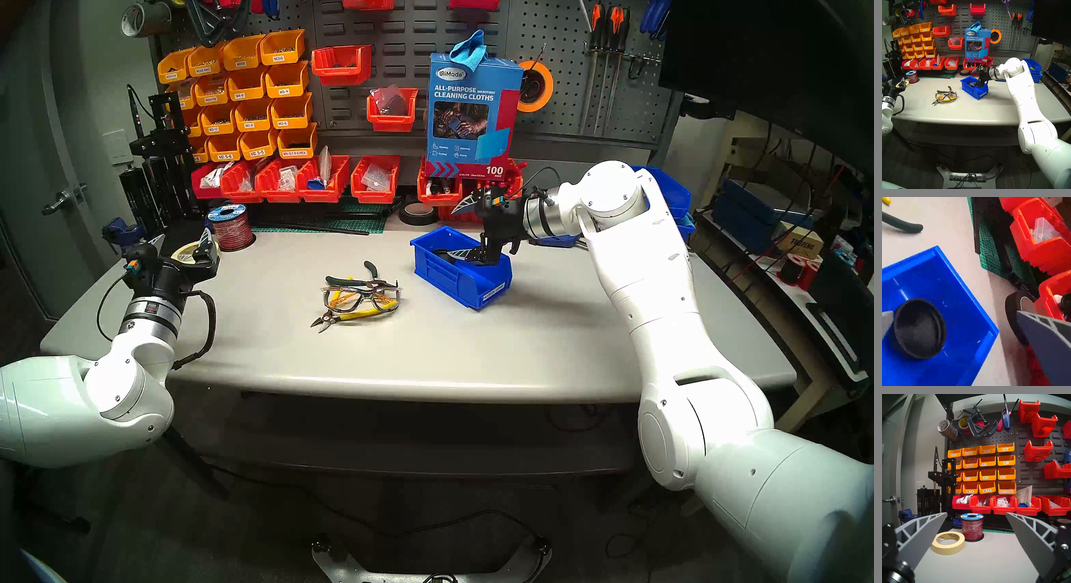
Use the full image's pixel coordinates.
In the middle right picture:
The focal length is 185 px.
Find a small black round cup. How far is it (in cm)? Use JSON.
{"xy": [919, 331], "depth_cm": 17.4}
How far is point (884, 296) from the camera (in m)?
0.183
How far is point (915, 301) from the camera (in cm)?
17.7
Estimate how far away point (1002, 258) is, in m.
0.436
